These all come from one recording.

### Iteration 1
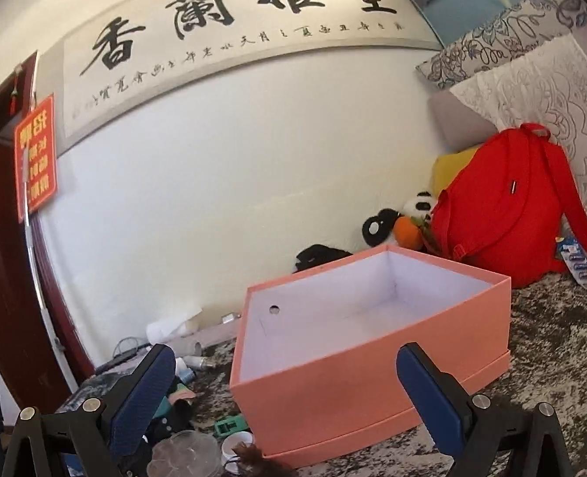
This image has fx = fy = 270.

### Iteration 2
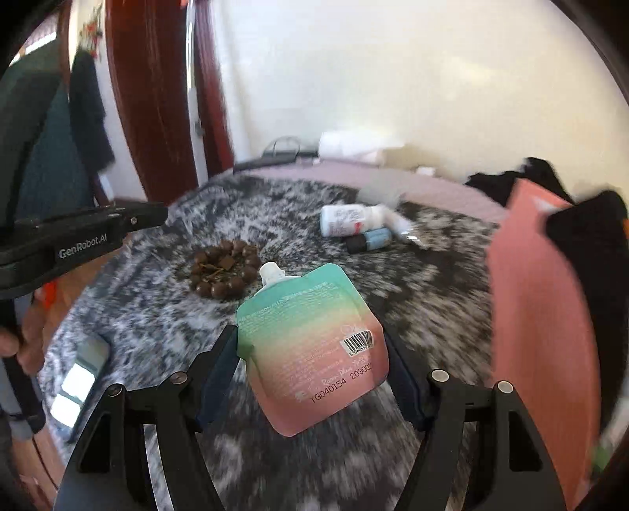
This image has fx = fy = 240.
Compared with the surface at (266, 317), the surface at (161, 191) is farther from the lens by 121.6cm.
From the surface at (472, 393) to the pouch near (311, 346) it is 6.9cm.
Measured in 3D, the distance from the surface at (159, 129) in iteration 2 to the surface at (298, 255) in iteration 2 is 148.3cm.
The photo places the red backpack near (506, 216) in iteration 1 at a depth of 43.6cm.
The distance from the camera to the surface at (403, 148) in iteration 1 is 88.9cm.
